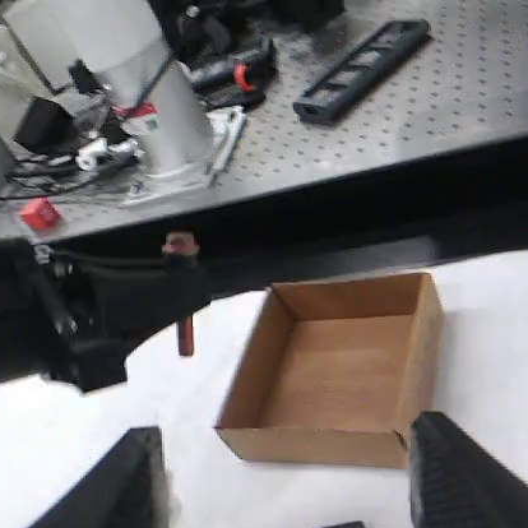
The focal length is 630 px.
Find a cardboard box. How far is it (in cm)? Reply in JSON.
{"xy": [306, 447], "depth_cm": 47.8}
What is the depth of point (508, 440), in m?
0.456
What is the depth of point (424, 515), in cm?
10.7
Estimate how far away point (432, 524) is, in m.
0.103
